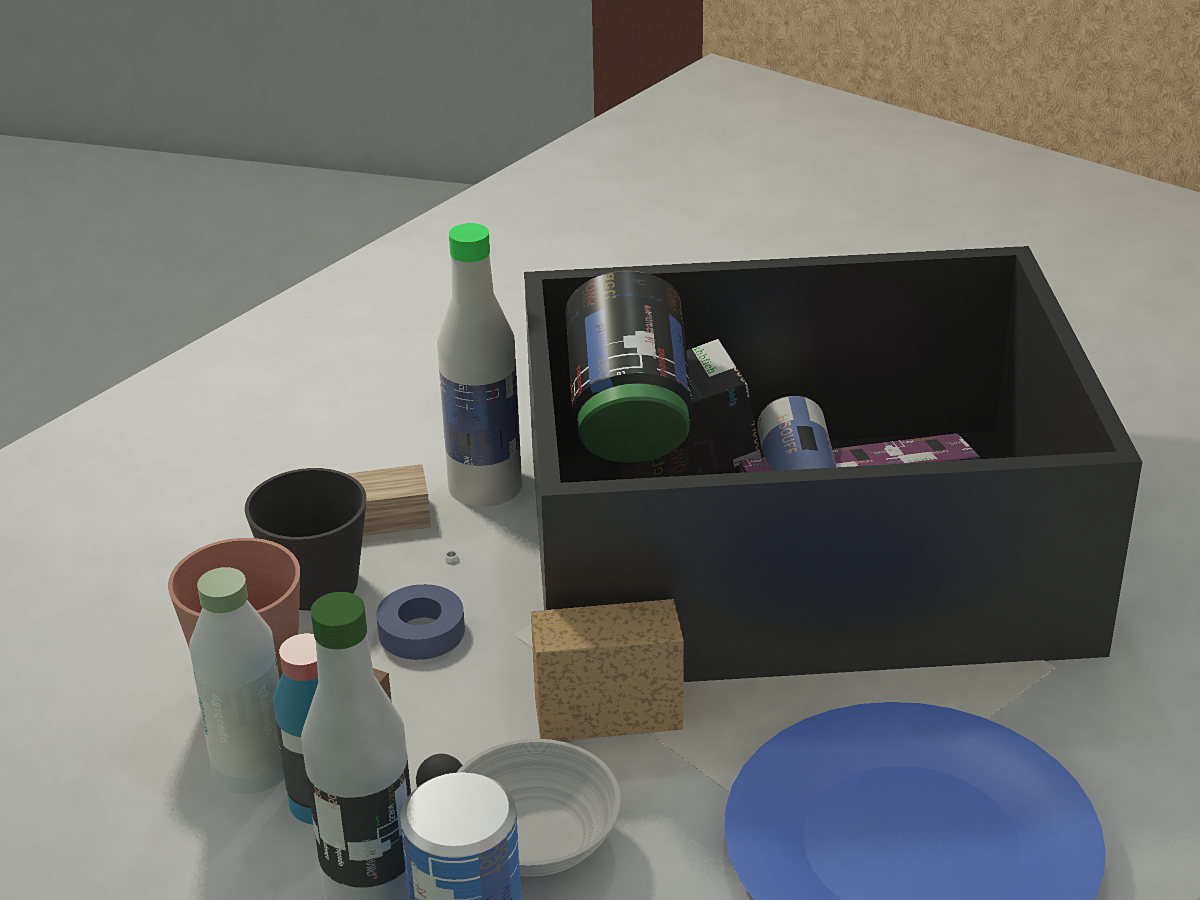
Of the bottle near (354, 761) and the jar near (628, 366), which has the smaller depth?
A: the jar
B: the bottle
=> B
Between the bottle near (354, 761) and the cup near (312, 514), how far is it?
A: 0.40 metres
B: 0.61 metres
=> A
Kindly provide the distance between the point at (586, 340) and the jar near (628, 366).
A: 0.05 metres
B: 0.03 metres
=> A
